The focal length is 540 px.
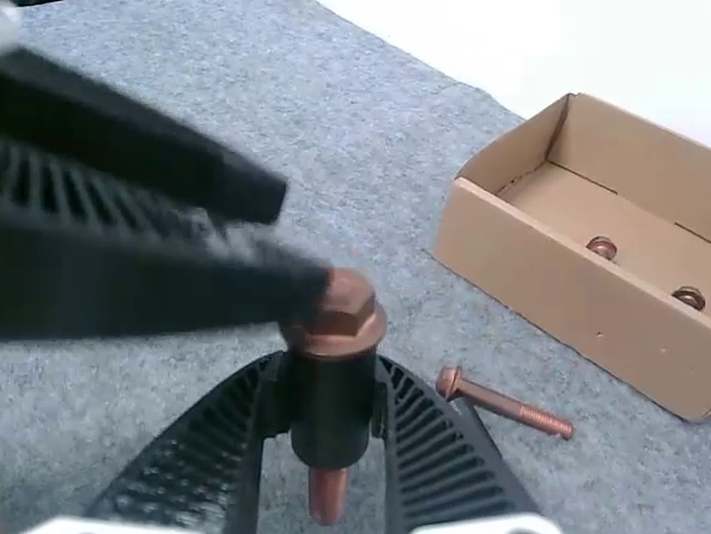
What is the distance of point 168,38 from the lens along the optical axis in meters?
0.551

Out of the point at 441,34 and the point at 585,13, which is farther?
the point at 441,34

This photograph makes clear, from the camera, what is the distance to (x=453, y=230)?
0.350 m

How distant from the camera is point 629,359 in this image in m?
0.312

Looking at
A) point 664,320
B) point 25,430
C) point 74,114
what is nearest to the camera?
point 74,114

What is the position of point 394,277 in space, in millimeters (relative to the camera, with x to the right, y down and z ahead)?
(26, 7, 359)

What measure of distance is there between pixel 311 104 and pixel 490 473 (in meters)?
0.450

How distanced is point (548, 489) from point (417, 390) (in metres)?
0.198

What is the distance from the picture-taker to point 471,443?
9.5 cm

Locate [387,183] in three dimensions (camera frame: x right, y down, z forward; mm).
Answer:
(25, -66, 428)

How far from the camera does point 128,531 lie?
0.072 m

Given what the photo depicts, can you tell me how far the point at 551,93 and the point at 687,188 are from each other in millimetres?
163

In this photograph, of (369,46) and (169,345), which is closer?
(169,345)

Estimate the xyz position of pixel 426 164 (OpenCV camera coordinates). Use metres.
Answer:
(0.060, -0.086, 0.453)

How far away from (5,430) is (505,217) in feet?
0.925

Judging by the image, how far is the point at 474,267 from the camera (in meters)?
0.355

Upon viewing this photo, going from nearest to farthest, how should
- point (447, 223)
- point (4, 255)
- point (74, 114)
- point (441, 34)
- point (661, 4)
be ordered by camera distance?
point (4, 255)
point (74, 114)
point (447, 223)
point (661, 4)
point (441, 34)

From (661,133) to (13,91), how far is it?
17.31 inches

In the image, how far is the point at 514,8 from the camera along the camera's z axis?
0.515 metres

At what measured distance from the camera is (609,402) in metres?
0.313

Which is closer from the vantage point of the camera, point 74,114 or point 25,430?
point 74,114

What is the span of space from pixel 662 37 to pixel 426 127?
0.656ft

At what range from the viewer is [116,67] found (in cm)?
49.8
